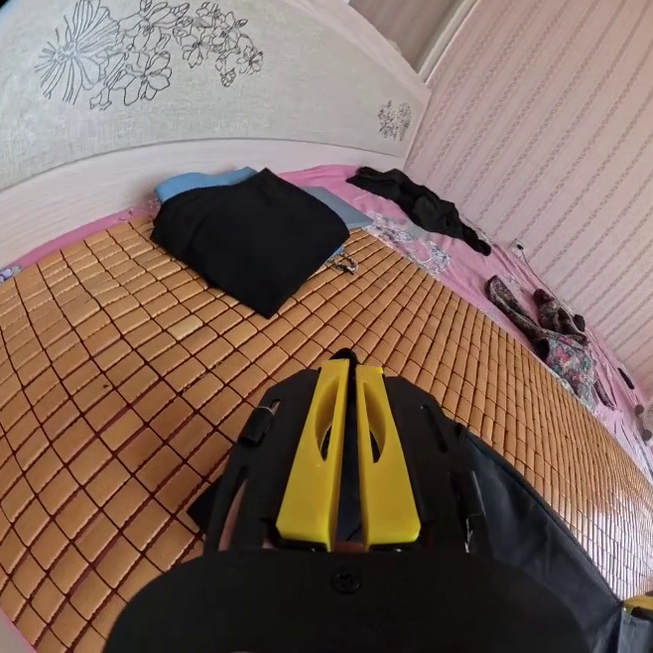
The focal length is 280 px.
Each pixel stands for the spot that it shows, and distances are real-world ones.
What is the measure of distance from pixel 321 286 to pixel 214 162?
0.467m

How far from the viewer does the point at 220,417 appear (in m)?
0.298

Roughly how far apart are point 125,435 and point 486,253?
5.134 feet

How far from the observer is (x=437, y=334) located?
577 mm

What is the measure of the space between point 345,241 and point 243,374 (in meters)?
0.445

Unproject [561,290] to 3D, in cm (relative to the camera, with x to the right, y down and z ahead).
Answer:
(179.9, -34.0, 167.8)

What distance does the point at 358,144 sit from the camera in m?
1.188

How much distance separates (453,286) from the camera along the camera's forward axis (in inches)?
32.08

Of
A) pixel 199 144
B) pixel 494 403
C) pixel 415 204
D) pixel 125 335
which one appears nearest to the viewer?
pixel 125 335

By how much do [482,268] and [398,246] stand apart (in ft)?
1.684

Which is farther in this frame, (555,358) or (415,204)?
(415,204)

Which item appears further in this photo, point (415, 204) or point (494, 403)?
point (415, 204)

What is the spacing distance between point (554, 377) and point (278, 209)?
0.921m

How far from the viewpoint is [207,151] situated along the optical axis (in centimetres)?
60.2

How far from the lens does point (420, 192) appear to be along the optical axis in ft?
4.207

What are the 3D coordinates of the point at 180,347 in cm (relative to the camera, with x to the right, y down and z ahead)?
(-19.2, 2.4, 33.9)

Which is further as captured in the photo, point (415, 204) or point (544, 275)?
point (544, 275)

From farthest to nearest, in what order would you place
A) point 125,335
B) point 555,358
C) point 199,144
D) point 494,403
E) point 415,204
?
point 415,204 → point 555,358 → point 199,144 → point 494,403 → point 125,335

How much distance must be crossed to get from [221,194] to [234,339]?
331 millimetres

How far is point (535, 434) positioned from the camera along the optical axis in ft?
1.502

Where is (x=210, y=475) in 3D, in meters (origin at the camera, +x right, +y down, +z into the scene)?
(-0.123, 0.148, 0.249)

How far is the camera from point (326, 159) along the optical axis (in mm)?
1059

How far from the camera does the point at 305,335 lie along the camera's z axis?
0.435m
